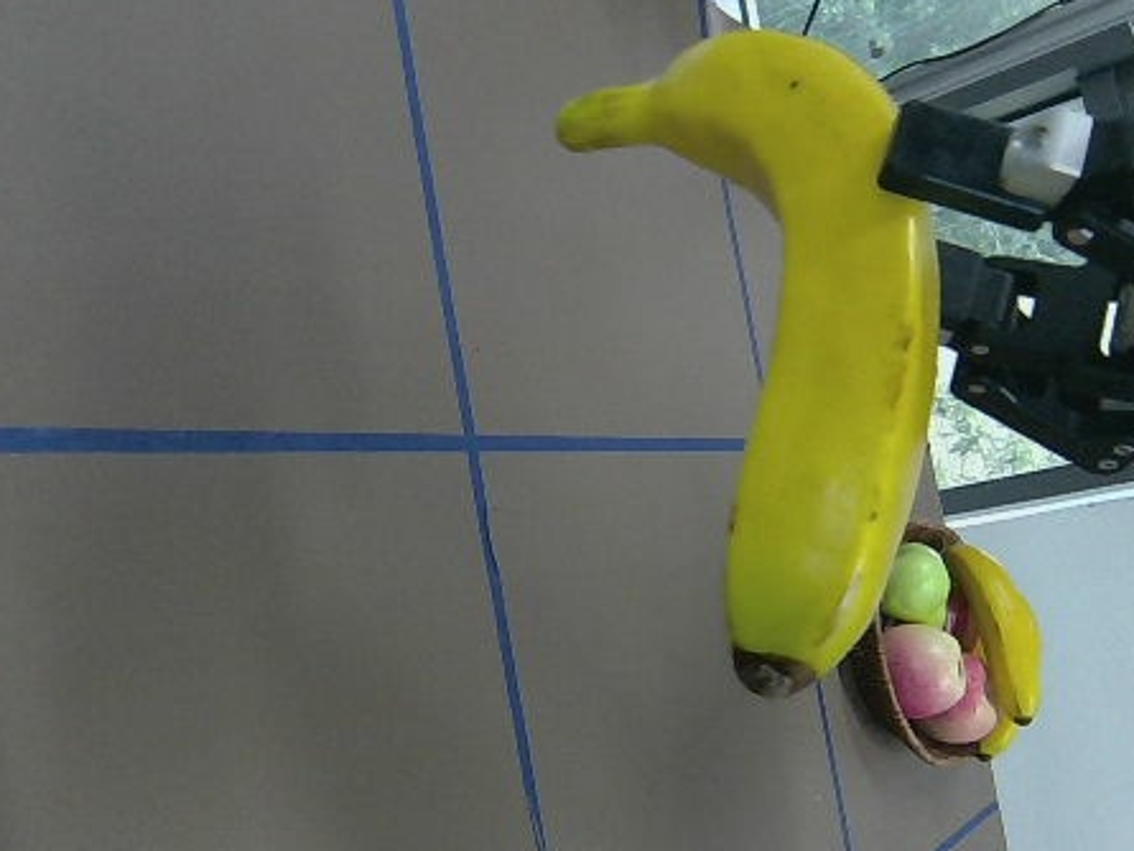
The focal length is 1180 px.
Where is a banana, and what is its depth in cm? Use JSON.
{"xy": [1000, 610], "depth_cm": 107.6}
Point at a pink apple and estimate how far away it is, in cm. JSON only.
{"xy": [967, 722], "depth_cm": 105.8}
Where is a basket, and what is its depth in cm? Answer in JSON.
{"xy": [875, 691], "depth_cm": 103.3}
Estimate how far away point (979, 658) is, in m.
1.083
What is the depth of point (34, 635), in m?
0.450
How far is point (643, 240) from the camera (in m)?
0.872
